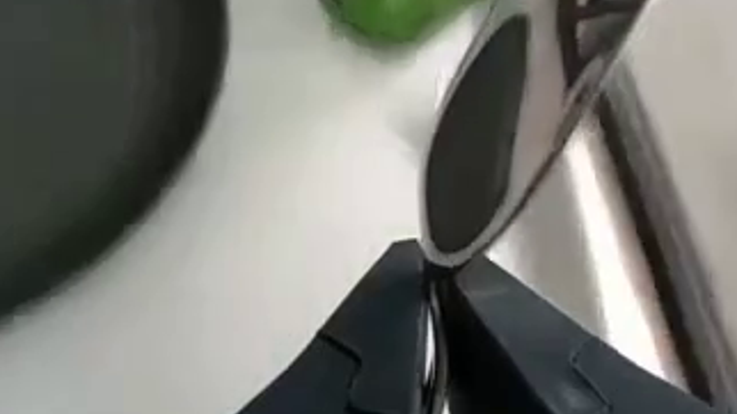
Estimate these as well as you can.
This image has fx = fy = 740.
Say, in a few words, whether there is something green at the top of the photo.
Yes, something green is there.

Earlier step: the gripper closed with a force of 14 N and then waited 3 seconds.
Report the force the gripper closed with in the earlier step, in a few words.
A force of 14 N

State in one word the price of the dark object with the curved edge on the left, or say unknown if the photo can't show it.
Unknown

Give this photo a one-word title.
Grasping

Guess how far the spot at (468, 287) is from the lens. Give it in metres.
0.088

